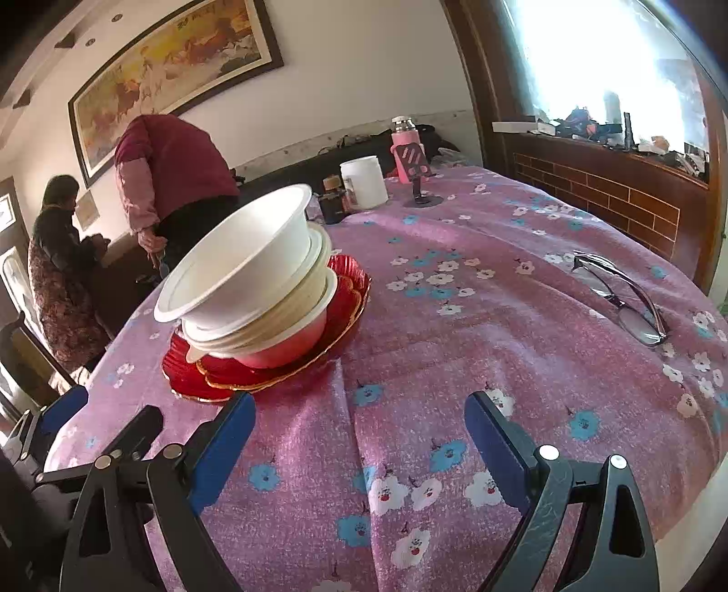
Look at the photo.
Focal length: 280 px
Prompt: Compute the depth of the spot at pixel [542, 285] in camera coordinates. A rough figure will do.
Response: Maybe 0.22 metres.

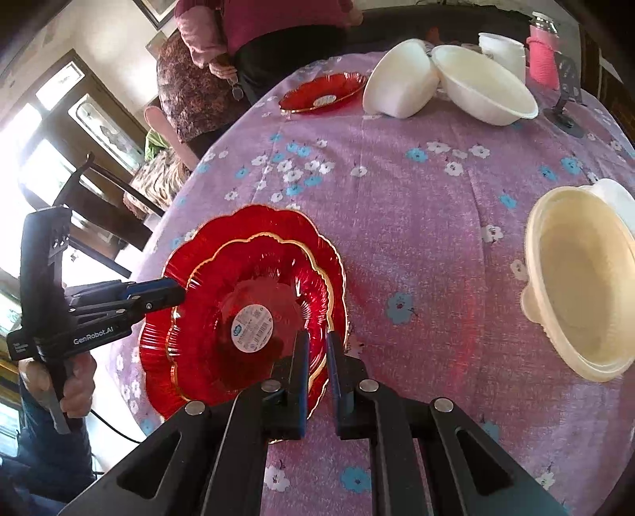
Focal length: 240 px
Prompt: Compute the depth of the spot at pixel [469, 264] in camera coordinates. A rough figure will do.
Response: Maybe 0.16 metres.

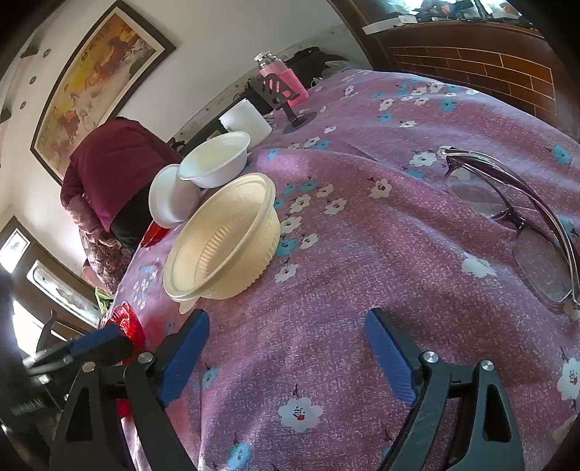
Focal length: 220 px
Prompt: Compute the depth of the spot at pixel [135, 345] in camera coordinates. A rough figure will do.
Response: Maybe 0.21 metres.

